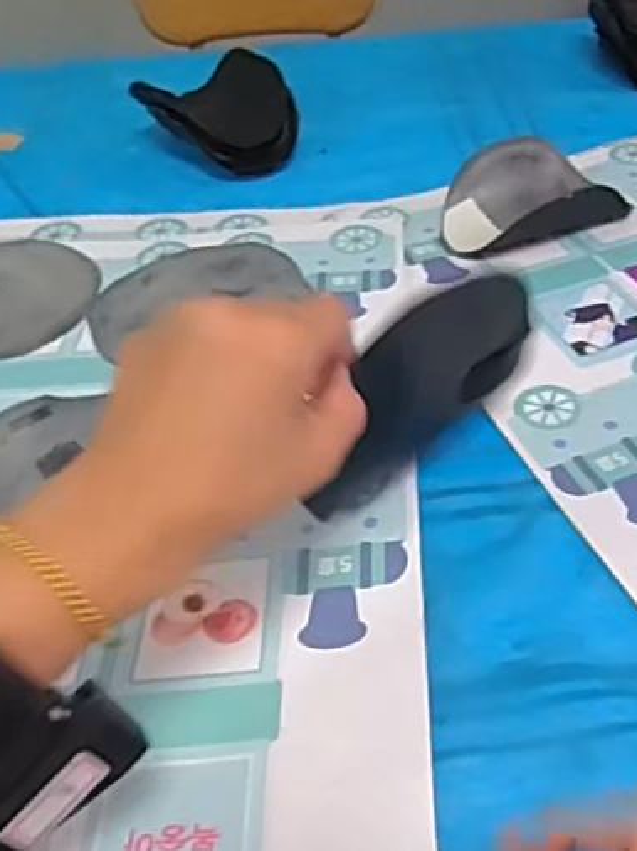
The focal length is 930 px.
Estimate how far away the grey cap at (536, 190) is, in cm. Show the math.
Edge pixels: (443, 243), (621, 194)
Actual size: about 14.1 cm
Size in the image = sqrt((621 - 443)^2 + (243 - 194)^2) = 185 px
Depth = focal length * actual size / size in the image = 930 * 14.1 / 185 = 70.9 cm
